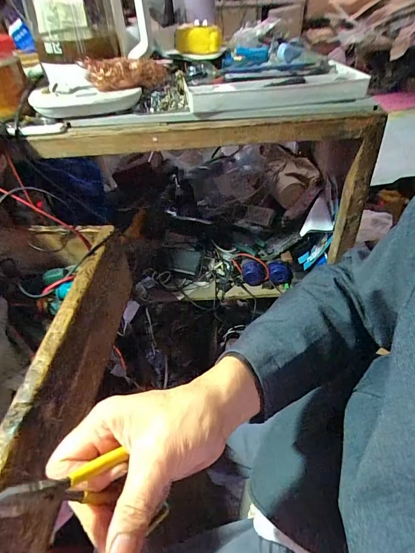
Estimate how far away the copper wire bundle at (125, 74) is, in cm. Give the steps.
Edge pixels: (85, 75), (168, 72)
True size ≈ 12.5 cm
Size in the image = √((168 − 85)² + (75 − 72)²) = 83 px
Focal length ≈ 340 px
Depth = focal length × true size / size in the image = 340 × 12.5 / 83 = 51.2 cm
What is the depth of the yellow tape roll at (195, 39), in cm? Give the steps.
Edge pixels: (174, 39), (222, 39)
True size ≈ 8.4 cm
Size in the image = 222 − 174 = 48 px
Depth = focal length × true size / size in the image = 340 × 8.4 / 48 = 59.5 cm
